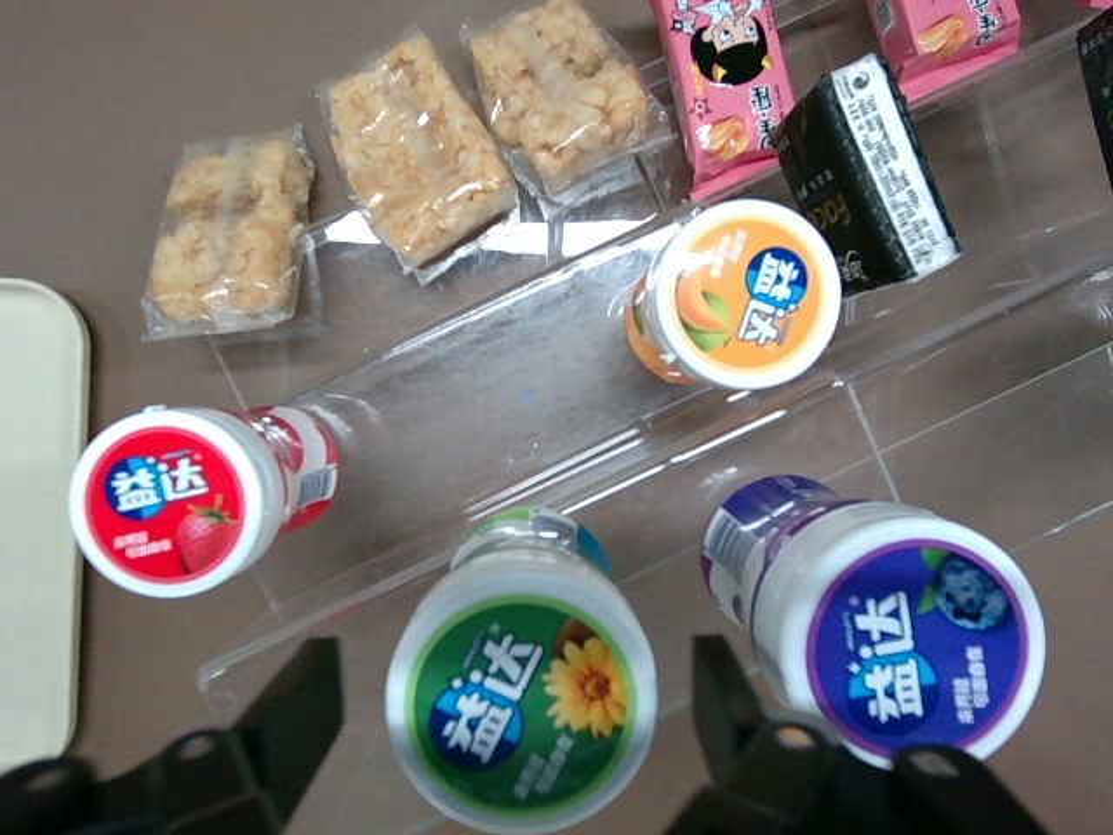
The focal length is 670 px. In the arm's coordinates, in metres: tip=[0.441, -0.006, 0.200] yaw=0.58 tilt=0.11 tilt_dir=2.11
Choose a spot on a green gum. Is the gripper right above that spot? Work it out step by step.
Green gum: at (520, 688)
Where the gripper would land: (522, 648)
Offset right in the picture ≈ 0.001 m
Offset up in the picture ≈ 0.000 m
Picture right, in the arm's axes = (cos(yaw), sin(yaw)) = (cos(0.58), sin(0.58)) = (0.836, 0.548)
Picture up, in the arm's axes = (-sin(yaw), cos(yaw)) = (-0.548, 0.836)
Move = offset right × picture right + offset up × picture up = 0.001 × (0.836, 0.548) + 0.000 × (-0.548, 0.836) = (0.001, 0.001) m
New position = tip + move = (0.441, -0.006) + (0.001, 0.001) = (0.442, -0.005) m
Distance to move = √(0.001² + 0.001²) = 0.001 m
Lined up (within 0.02 m)? 0.001 < 0.02, so yes
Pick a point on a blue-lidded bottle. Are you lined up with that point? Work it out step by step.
Blue-lidded bottle: at (899, 632)
Where the gripper would land: (522, 648)
Offset right in the picture ≈ 0.077 m
Offset up in the picture ≈ 0.010 m
Picture right, in the arm's axes = (cos(yaw), sin(yaw)) = (cos(0.58), sin(0.58)) = (0.836, 0.548)
Picture up, in the arm's axes = (-sin(yaw), cos(yaw)) = (-0.548, 0.836)
Move = offset right × picture right + offset up × picture up = 0.077 × (0.836, 0.548) + 0.010 × (-0.548, 0.836) = (0.059, 0.051) m
New position = tip + move = (0.441, -0.006) + (0.059, 0.051) = (0.500, 0.045) m
Distance to move = √(0.059² + 0.051²) = 0.078 m
Lined up (within 0.02 m)? 0.078 ≥ 0.02, so no
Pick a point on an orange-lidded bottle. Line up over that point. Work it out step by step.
Orange-lidded bottle: at (738, 293)
Where the gripper would land: (522, 648)
Offset right in the picture ≈ 0.061 m
Offset up in the picture ≈ 0.088 m
Picture right, in the arm's axes = (cos(yaw), sin(yaw)) = (cos(0.58), sin(0.58)) = (0.836, 0.548)
Picture up, in the arm's axes = (-sin(yaw), cos(yaw)) = (-0.548, 0.836)
Move = offset right × picture right + offset up × picture up = 0.061 × (0.836, 0.548) + 0.088 × (-0.548, 0.836) = (0.003, 0.107) m
New position = tip + move = (0.441, -0.006) + (0.003, 0.107) = (0.444, 0.101) m
Distance to move = √(0.003² + 0.107²) = 0.107 m
Lined up before the move (within 0.02 m)? 0.107 ≥ 0.02, so no
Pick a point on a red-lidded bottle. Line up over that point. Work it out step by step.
Red-lidded bottle: at (176, 501)
Where the gripper would land: (522, 648)
Offset right in the picture ≈ -0.100 m
Offset up in the picture ≈ 0.031 m
Picture right, in the arm's axes = (cos(yaw), sin(yaw)) = (cos(0.58), sin(0.58)) = (0.836, 0.548)
Picture up, in the arm's axes = (-sin(yaw), cos(yaw)) = (-0.548, 0.836)
Move = offset right × picture right + offset up × picture up = -0.100 × (0.836, 0.548) + 0.031 × (-0.548, 0.836) = (-0.101, -0.029) m
New position = tip + move = (0.441, -0.006) + (-0.101, -0.029) = (0.340, -0.035) m
Distance to move = √((-0.101)² + (-0.029)²) = 0.105 m
Lined up before the move (within 0.02 m)? 0.105 ≥ 0.02, so no
